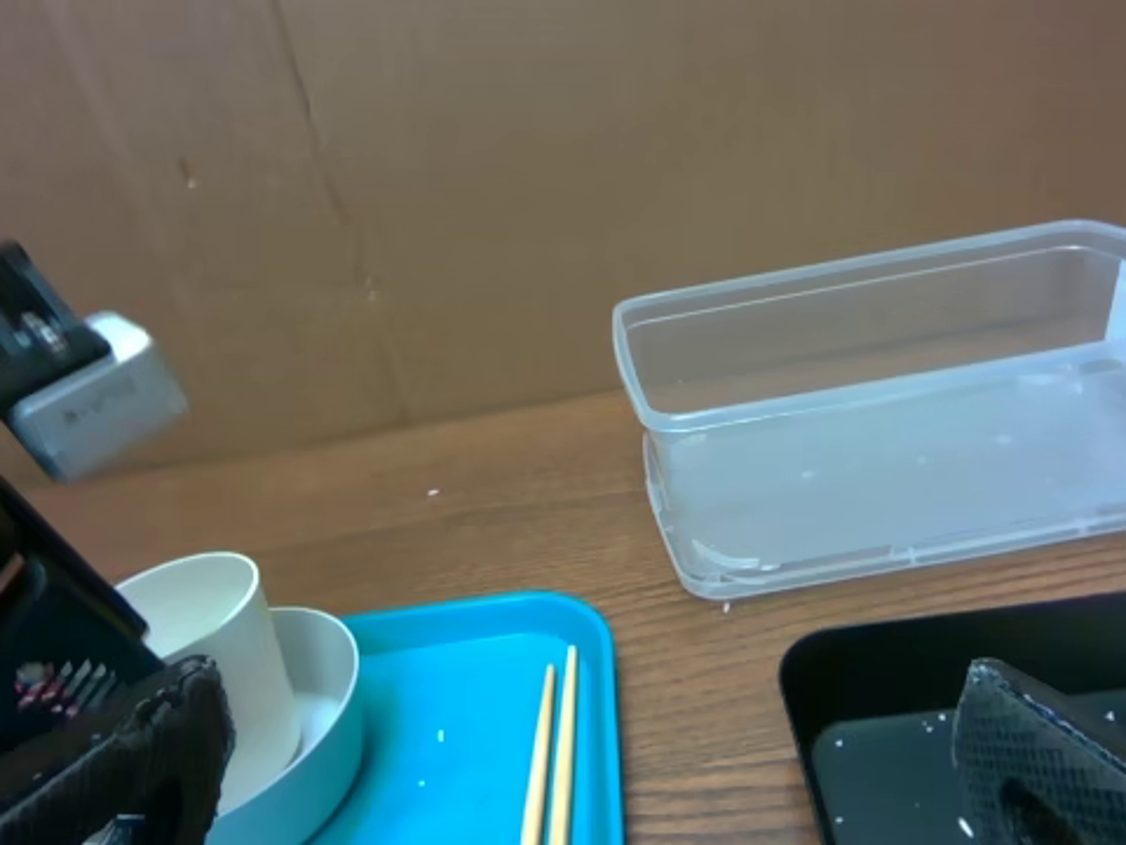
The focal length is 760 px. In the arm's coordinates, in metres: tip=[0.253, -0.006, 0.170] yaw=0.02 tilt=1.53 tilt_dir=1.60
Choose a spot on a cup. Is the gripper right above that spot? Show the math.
Cup: at (198, 597)
Where the gripper would land: below the image
Gap right in the image ≈ -0.183 m
Gap up in the image ≈ 0.177 m
Image right, in the arm's axes = (cos(yaw), sin(yaw)) = (cos(0.02), sin(0.02)) = (1.000, 0.020)
Image up, in the arm's axes = (-sin(yaw), cos(yaw)) = (-0.020, 1.000)
Move = gap right * image right + gap up * image up = -0.183 * (1.000, 0.020) + 0.177 * (-0.020, 1.000) = (-0.187, 0.173) m
Target = tip + move = (0.253, -0.006) + (-0.187, 0.173) = (0.066, 0.167) m
Length of the move = sqrt((-0.187)^2 + 0.173^2) = 0.255 m
Lined up (within 0.02 m)? 0.255 >= 0.02, so no
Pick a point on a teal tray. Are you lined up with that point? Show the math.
Teal tray: at (458, 656)
Where the gripper would land: below the image
Gap right in the image ≈ -0.098 m
Gap up in the image ≈ 0.212 m
Image right, in the arm's axes = (cos(yaw), sin(yaw)) = (cos(0.02), sin(0.02)) = (1.000, 0.020)
Image up, in the arm's axes = (-sin(yaw), cos(yaw)) = (-0.020, 1.000)
Move = gap right * image right + gap up * image up = -0.098 * (1.000, 0.020) + 0.212 * (-0.020, 1.000) = (-0.102, 0.210) m
Target = tip + move = (0.253, -0.006) + (-0.102, 0.210) = (0.151, 0.204) m
Length of the move = sqrt((-0.102)^2 + 0.210^2) = 0.233 m
Lined up (within 0.02 m)? 0.233 >= 0.02, so no
